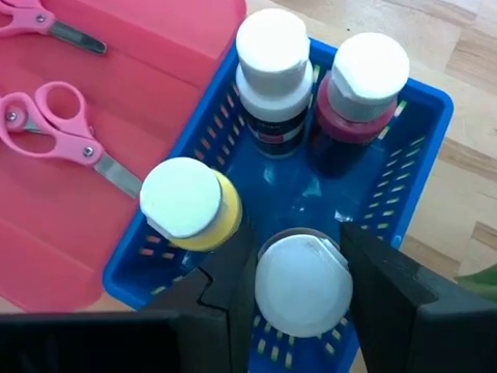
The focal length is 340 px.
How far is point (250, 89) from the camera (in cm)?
13.7
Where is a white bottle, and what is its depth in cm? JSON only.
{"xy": [275, 68], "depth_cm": 11.8}
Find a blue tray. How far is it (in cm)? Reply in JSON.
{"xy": [291, 198], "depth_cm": 21.3}
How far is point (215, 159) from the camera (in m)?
0.193
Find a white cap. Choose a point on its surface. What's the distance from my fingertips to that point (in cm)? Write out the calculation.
Where the fingertips would meet: at (305, 242), depth ≈ 10.9 cm
White cap: at (181, 190), depth ≈ 10.9 cm
Forward = object depth - fingertip depth = 10.9 - 10.9 = 0.0 cm
Right of the fingertips ≈ -4.0 cm
Down from the fingertips ≈ -1.7 cm
Total distance = sqrt(forward^2 + right^2 + down^2) = sqrt(0.0^2 + (-4.0)^2 + (-1.7)^2) = 4.3 cm
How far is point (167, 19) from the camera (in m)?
0.250
